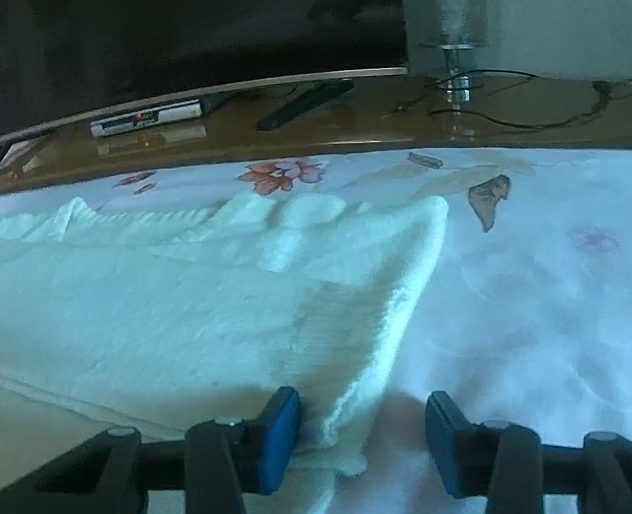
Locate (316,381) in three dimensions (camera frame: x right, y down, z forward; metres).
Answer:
(0.000, 0.042, 0.164)

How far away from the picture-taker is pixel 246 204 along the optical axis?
301 millimetres

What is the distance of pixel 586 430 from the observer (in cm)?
12.9

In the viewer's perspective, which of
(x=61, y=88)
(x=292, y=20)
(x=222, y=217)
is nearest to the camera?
(x=222, y=217)

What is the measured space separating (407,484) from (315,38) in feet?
2.423

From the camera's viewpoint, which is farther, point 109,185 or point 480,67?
point 480,67

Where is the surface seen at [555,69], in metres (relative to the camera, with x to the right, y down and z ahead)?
(0.467, -0.386, 0.851)

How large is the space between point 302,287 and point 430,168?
0.150m

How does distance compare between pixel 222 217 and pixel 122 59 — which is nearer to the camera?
pixel 222 217

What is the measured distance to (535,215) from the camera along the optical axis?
9.75 inches

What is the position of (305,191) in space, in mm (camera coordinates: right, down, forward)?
(-7, -39, 293)

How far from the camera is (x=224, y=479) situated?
7.3cm

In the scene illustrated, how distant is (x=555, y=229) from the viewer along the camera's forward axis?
9.14 inches

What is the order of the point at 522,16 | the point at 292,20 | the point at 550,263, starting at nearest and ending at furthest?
the point at 550,263 → the point at 292,20 → the point at 522,16

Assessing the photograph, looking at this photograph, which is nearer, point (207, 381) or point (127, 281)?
point (207, 381)

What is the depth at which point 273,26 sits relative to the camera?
744mm

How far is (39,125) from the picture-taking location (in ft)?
3.205

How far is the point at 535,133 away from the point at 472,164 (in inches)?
13.88

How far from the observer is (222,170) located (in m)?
0.382

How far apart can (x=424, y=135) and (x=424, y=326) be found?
0.502m

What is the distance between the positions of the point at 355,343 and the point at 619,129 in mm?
635

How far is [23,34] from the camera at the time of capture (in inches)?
33.55

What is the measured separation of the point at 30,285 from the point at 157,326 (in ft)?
0.390
